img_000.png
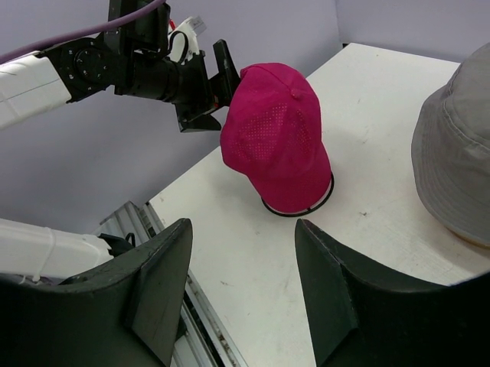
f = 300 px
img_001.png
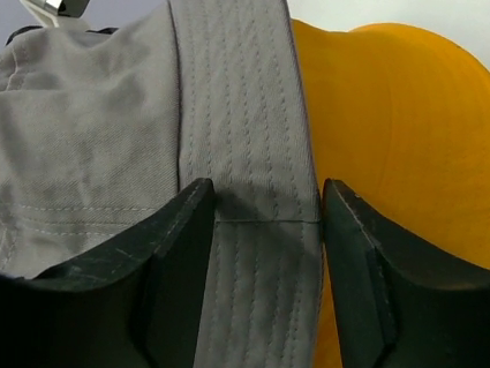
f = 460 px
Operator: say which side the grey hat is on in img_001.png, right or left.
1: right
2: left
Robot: 2
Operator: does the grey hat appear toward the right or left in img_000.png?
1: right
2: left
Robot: 1
